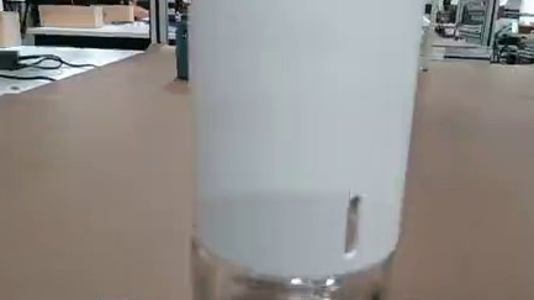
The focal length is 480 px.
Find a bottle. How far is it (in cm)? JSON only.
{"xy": [303, 79], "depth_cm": 10.5}
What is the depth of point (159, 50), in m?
1.286
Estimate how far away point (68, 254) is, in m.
0.254
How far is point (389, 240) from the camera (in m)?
0.128
